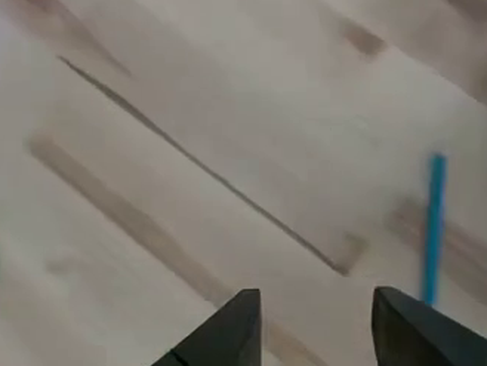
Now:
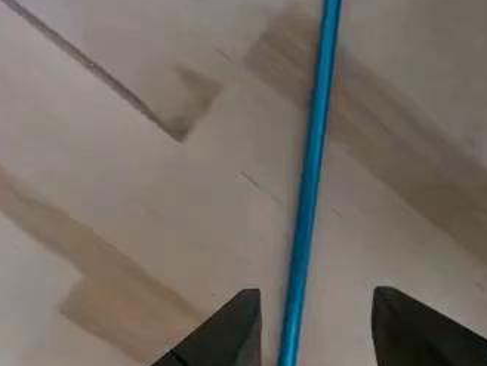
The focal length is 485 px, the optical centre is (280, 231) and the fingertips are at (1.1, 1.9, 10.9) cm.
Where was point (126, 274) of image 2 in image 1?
[311, 364]
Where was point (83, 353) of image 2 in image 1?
out of view
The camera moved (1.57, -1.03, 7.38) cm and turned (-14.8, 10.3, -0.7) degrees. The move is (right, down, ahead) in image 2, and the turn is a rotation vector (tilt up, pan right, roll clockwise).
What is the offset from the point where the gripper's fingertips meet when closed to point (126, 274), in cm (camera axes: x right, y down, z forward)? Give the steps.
Match in image 1: (311, 364)
Lens distortion: small
Corrected for the turn = (311, 364) rotated by (14.8, -10.3, 0.7) degrees = (223, 235)
Shift in x = 223 - 126 = 97 px
Pixels from centre = 223 - 280 = -57 px
Depth = (focal length * move right - pixels from centre * move ahead) / shift = (485 * 1.57 - (-57) * 7.38) / 97 = (761.45 - (-420.66)) / 97 = 1182.11 / 97 = 12.2 cm
Right of the camera = (x - centre x) * depth / focal length = (126 - 280) * 12.2 / 485 = -3.9 cm
Down from the camera = (y - centre y) * depth / focal length = (274 - 231) * 12.2 / 485 = 1.1 cm
Offset = (right, down, depth) - fingertips = (-3.9, 1.1, 12.2) - (1.1, 1.9, 10.9) = (-5.0, -0.8, 1.3) cm
Would the fingertips close on that exact spot? maybe
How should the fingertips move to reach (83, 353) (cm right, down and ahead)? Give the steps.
Match in image 1: out of view, so can't triangulate
Estimated depth ~ 13.3 cm
Right of the camera = (x - centre x) * depth / focal length = (83 - 280) * 13.3 / 485 = -5.4 cm
Down from the camera = (y - centre y) * depth / focal length = (353 - 231) * 13.3 / 485 = 3.3 cm
Offset = (right, down, depth) - fingertips = (-5.4, 3.3, 13.3) - (1.1, 1.9, 10.9) = (-6.5, 1.4, 2.4) cm
Would the fingertips close on that exact spot? no
